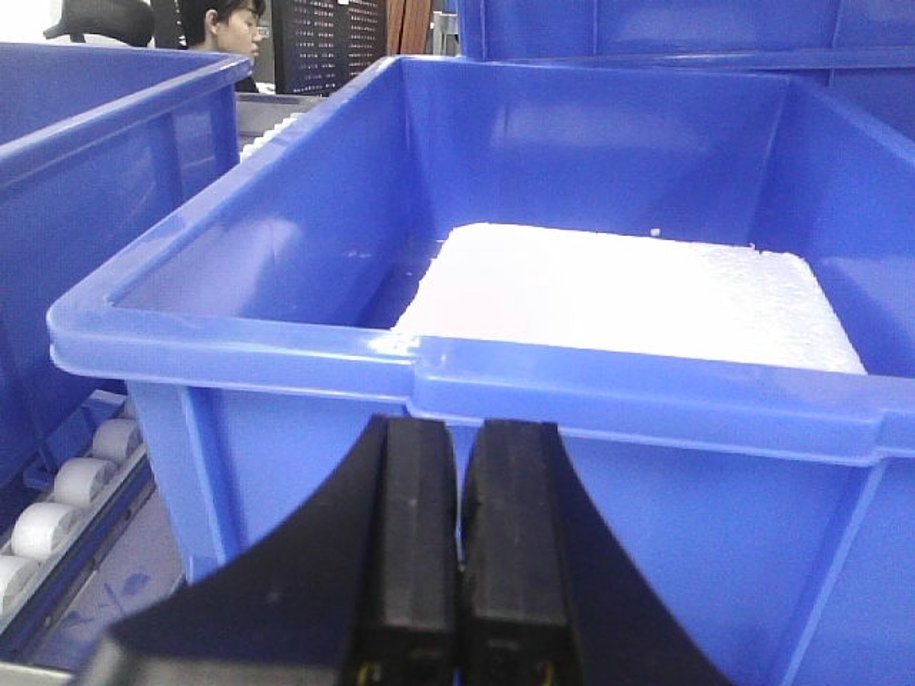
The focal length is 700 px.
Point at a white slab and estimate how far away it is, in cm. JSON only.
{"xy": [629, 293], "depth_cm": 42.9}
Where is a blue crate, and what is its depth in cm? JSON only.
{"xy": [472, 388], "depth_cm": 18.0}
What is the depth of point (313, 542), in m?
0.081
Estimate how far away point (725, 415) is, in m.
0.179
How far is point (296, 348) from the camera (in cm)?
19.5
